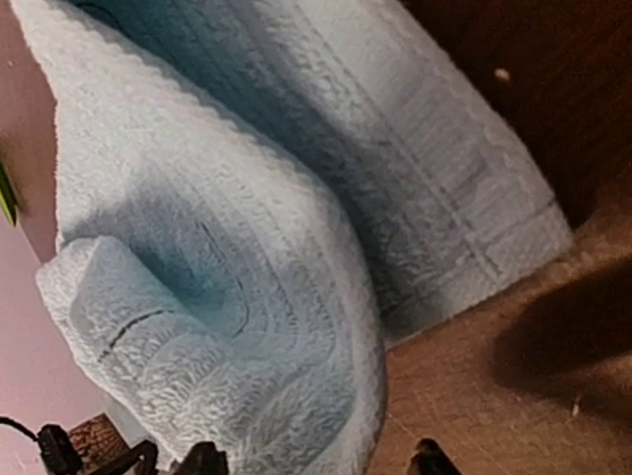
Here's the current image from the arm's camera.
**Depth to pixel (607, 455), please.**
From where the picture was taken, pixel (607, 455) is about 82mm away.

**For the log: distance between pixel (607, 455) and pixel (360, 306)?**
The 3D distance between pixel (607, 455) and pixel (360, 306) comes to 53mm.

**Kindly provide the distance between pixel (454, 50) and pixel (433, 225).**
From pixel (454, 50) to pixel (433, 225) it is 27mm.

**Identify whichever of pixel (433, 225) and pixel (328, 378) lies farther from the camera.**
Between pixel (328, 378) and pixel (433, 225), the one that lies farther from the camera is pixel (328, 378).

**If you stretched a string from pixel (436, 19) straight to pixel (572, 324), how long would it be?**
Going straight from pixel (436, 19) to pixel (572, 324) covers 49mm.

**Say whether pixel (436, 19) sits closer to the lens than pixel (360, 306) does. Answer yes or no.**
Yes

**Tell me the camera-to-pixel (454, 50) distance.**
The estimated depth of pixel (454, 50) from the camera is 68mm.

